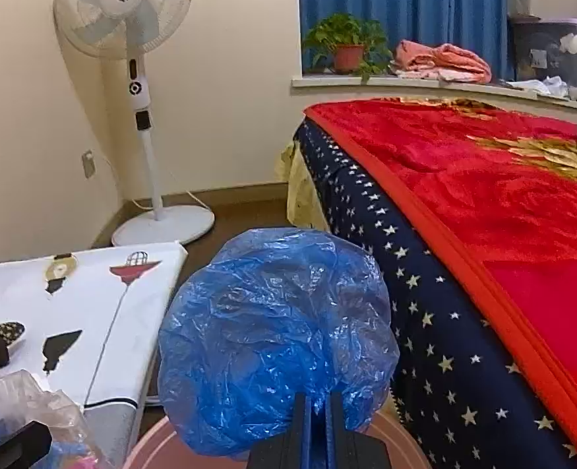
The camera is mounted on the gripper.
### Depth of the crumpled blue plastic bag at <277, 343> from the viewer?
Roughly 12.3 centimetres.

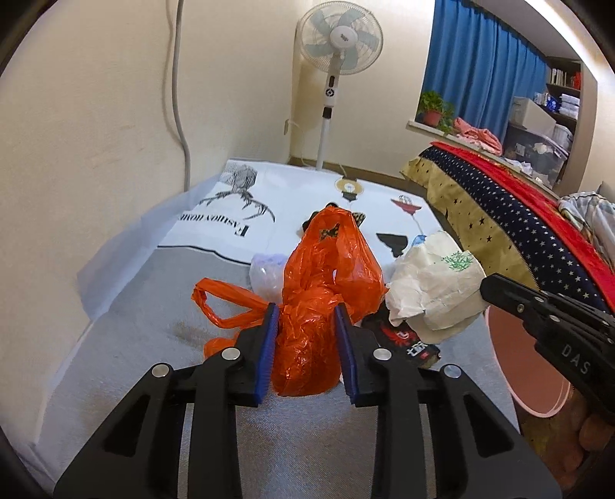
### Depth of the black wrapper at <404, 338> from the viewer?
Roughly 21.5 centimetres.

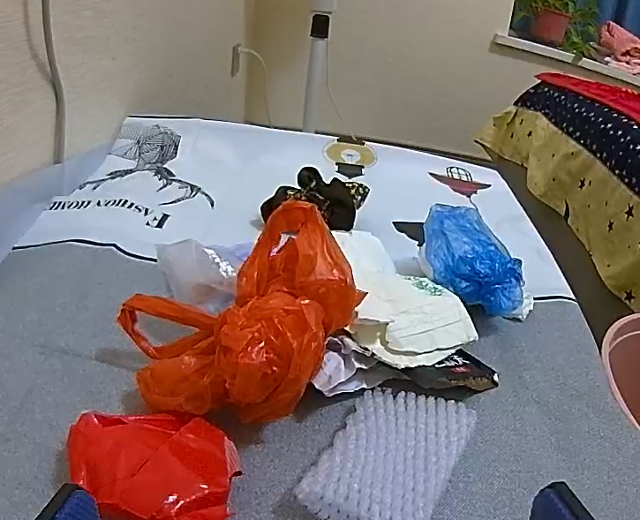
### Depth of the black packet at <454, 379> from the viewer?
Roughly 30.1 centimetres.

